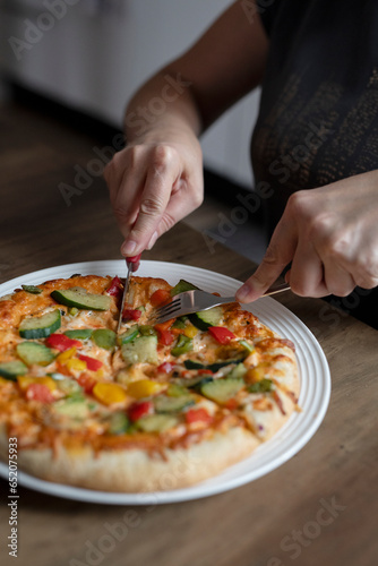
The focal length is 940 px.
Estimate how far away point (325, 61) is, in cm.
103.8
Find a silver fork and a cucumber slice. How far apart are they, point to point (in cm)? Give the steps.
Silver fork: pixel (199, 302), depth ≈ 85.7 cm
Cucumber slice: pixel (212, 366), depth ≈ 78.5 cm
Difference across the image ≈ 5.2 cm
Depth difference = 85.7 - 78.5 = 7.2 cm
Straight-line distance = √(difference across the image² + depth difference²) = √(5.2² + 7.2²) = 8.9 cm
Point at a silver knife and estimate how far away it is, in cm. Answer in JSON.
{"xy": [129, 269], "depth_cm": 88.5}
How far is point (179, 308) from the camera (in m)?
0.852
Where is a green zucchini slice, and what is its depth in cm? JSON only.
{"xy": [82, 299], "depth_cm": 85.5}
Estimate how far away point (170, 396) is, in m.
0.744
